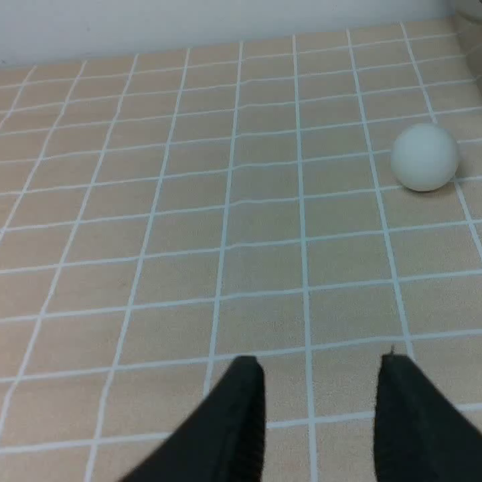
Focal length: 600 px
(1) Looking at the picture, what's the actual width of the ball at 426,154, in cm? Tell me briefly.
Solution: 4.0cm
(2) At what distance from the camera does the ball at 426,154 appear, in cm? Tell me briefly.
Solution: Roughly 34.9cm from the viewpoint.
